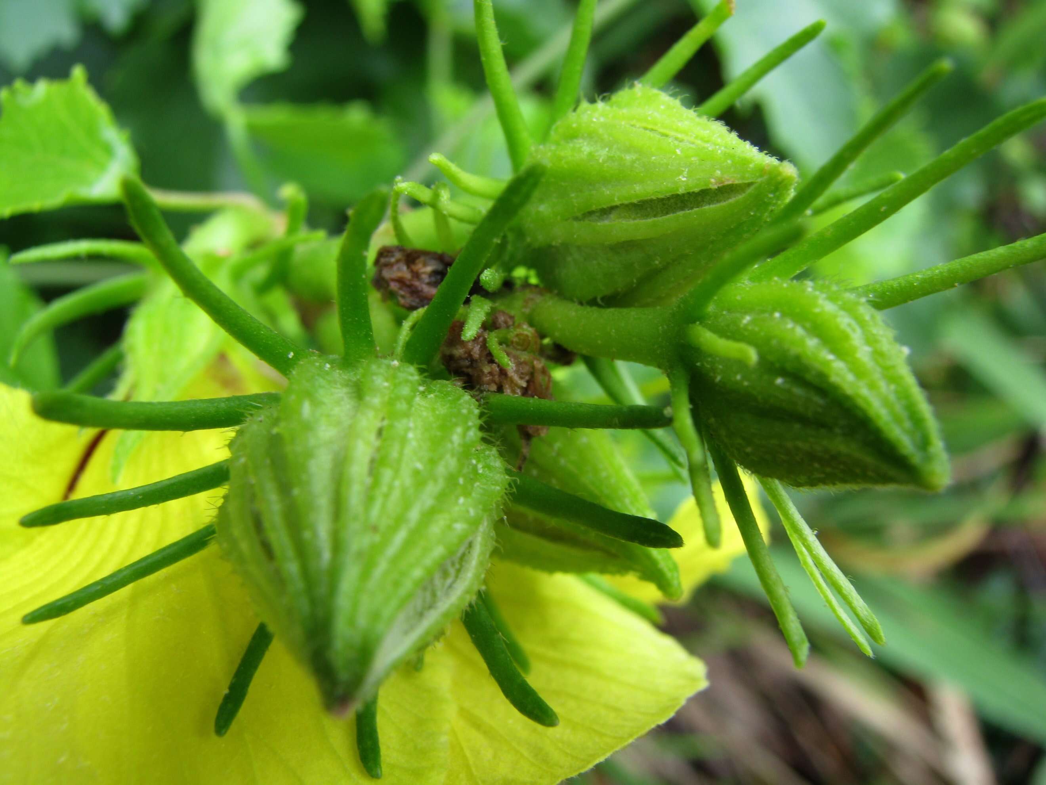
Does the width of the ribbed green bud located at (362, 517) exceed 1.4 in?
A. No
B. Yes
A

